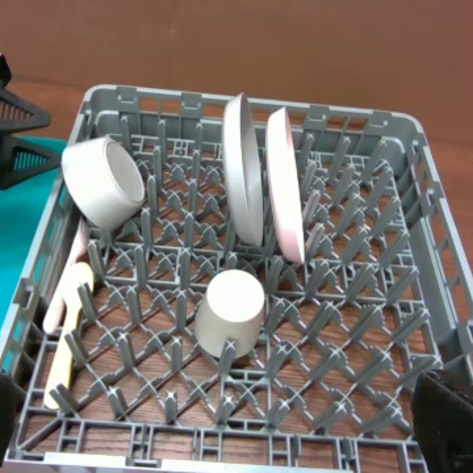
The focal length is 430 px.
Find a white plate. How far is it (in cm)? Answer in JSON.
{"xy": [241, 162], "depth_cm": 42.8}
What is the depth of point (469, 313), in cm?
46.1
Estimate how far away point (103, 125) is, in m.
0.644
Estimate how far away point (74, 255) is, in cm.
52.5
